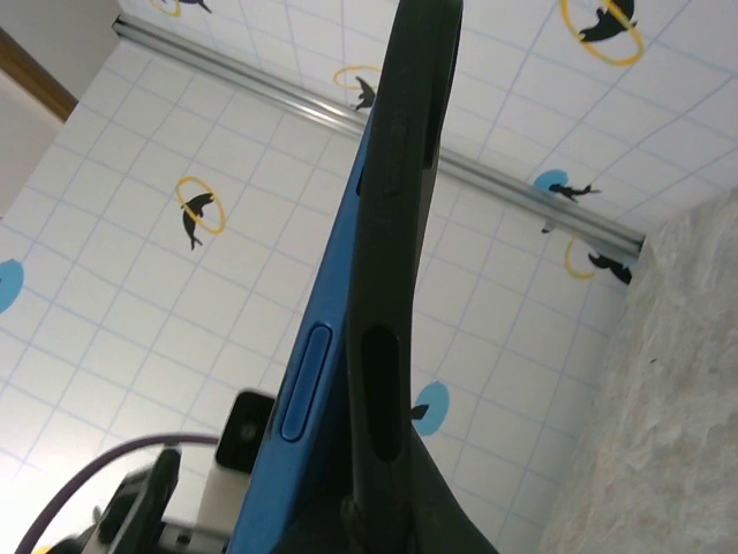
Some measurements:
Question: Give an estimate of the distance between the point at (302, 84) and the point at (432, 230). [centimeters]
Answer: 32.3 centimeters

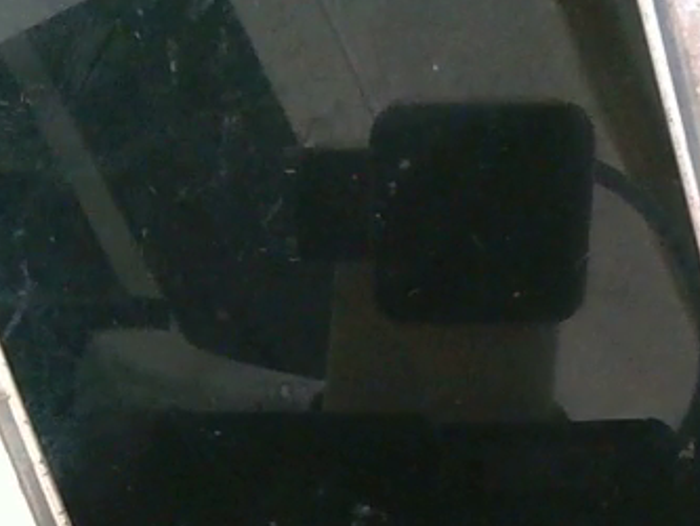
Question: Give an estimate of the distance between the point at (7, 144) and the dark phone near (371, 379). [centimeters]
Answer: 4.1 centimeters

